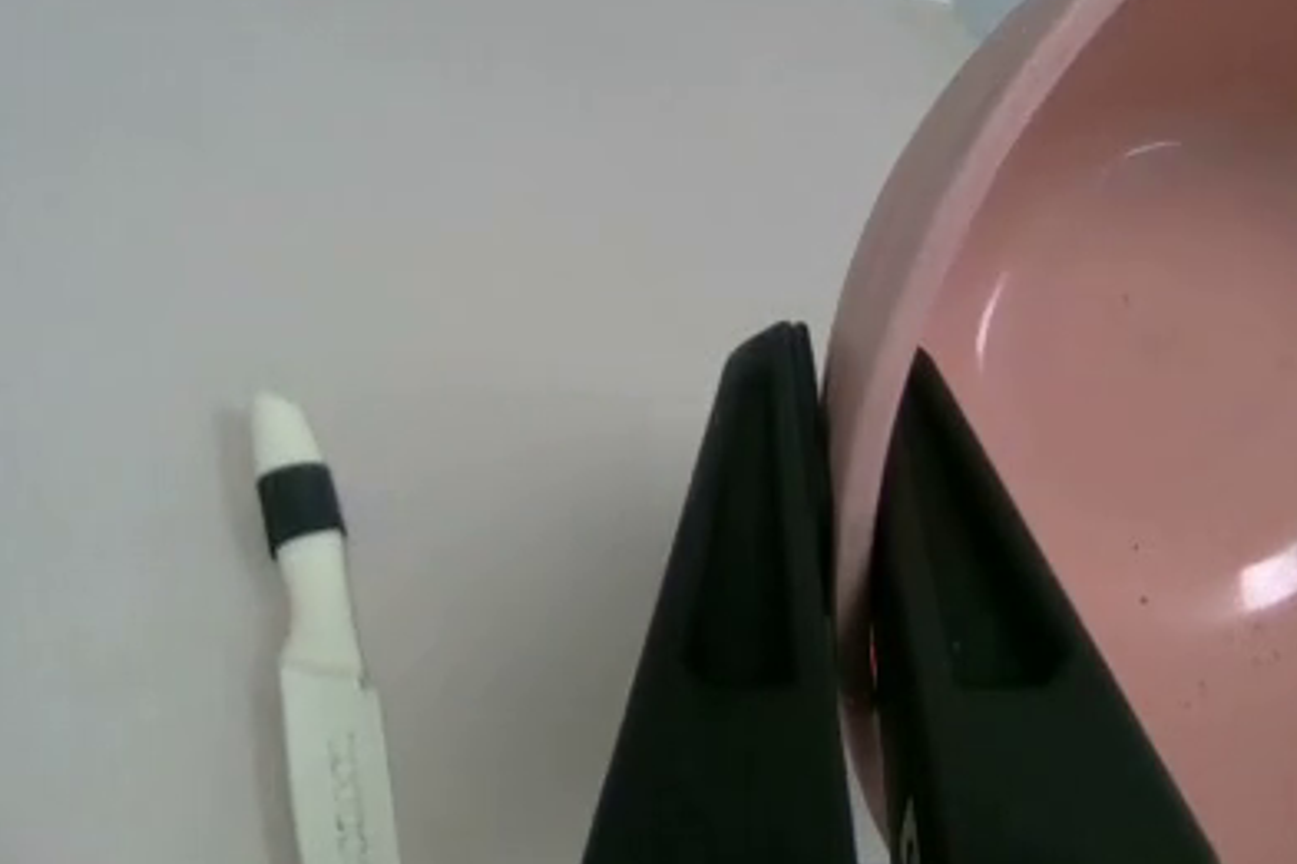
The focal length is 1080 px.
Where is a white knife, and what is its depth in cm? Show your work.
Pixel: (329, 696)
Edges: (283, 686), (362, 676)
Size in pixels = √((362 - 283)² + (686 - 676)²) = 80 px
True size ≈ 2.1 cm
Depth = focal length × true size / size in pixels = 1080 × 2.1 / 80 = 28.4 cm
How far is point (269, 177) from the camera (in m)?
0.42
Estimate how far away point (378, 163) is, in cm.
46.0
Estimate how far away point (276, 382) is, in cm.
36.5
